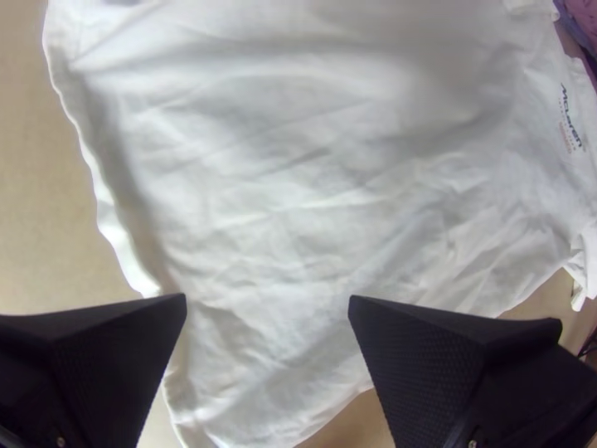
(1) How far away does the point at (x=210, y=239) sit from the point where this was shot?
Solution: 15.1 centimetres.
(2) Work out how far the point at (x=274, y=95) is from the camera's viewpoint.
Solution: 15.3 centimetres.
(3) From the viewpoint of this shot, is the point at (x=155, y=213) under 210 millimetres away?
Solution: Yep.
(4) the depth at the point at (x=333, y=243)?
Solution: 16.3 centimetres.
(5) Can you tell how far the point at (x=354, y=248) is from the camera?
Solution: 16.6 centimetres.
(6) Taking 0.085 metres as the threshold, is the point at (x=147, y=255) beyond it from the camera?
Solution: Yep.
